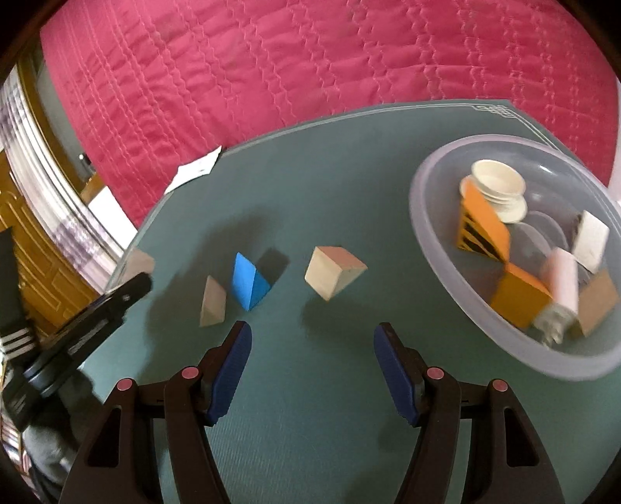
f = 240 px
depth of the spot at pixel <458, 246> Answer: It's about 0.145 m away.
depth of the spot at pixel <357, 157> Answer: It's about 0.265 m away.
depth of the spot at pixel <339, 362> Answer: It's about 0.132 m away.
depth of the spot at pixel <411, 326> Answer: It's about 0.130 m away.
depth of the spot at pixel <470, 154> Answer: It's about 0.166 m away.
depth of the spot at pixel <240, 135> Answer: It's about 0.457 m away.
